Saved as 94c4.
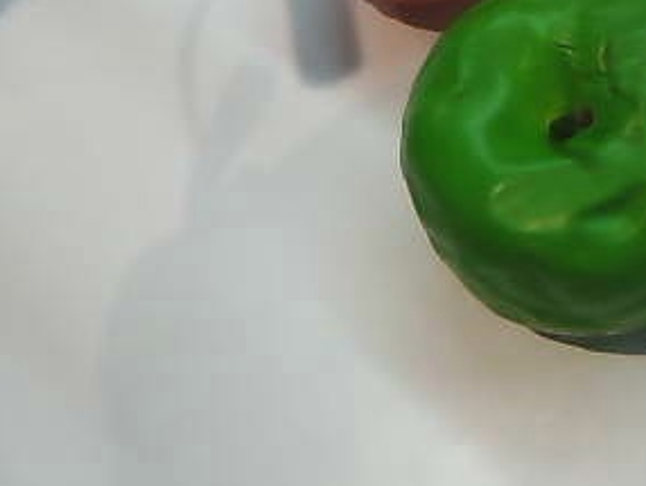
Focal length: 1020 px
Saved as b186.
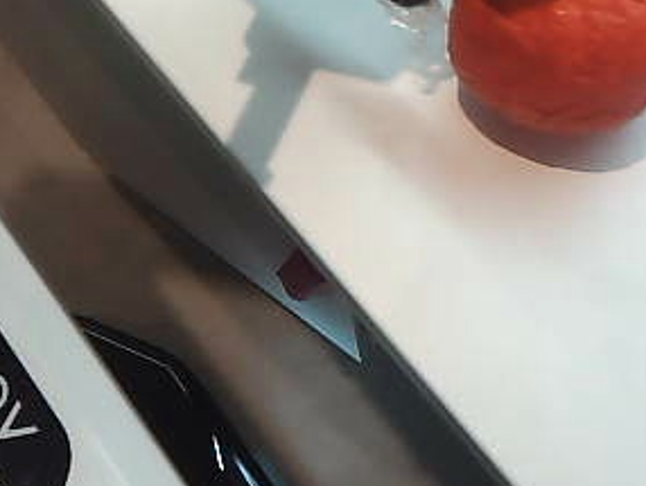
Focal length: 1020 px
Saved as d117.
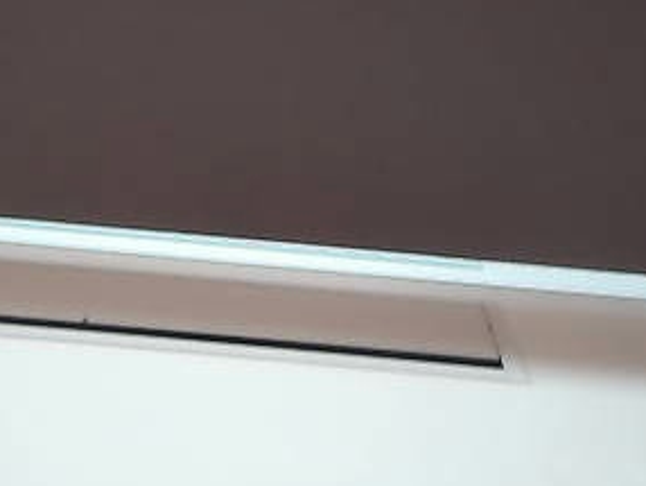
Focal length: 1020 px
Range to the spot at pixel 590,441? 53.6 cm
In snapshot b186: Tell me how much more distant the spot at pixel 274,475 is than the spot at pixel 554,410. 77.5 cm
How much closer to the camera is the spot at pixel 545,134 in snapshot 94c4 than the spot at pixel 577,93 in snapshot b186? 8.6 cm
